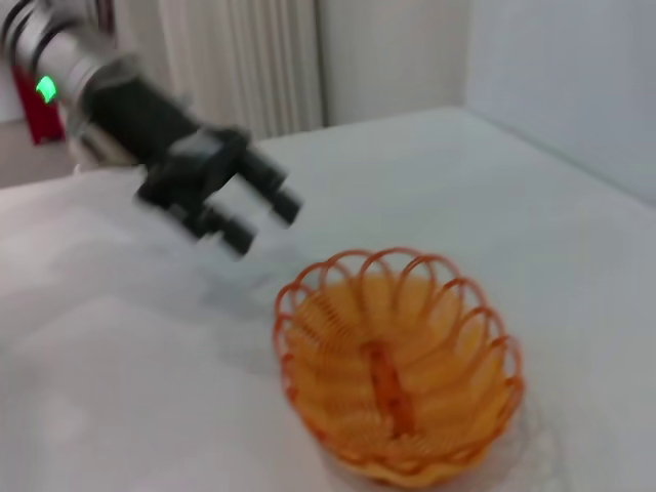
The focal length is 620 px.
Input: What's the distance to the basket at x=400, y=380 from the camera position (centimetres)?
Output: It's about 34.6 cm away.
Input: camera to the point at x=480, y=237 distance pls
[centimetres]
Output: Depth: 49.2 cm.
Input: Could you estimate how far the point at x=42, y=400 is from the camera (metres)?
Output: Roughly 0.369 m.
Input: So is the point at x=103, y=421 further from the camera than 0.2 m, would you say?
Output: Yes.
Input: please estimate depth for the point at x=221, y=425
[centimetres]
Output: Depth: 33.9 cm.
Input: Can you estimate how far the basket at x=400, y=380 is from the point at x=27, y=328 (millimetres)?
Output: Just about 266 mm.
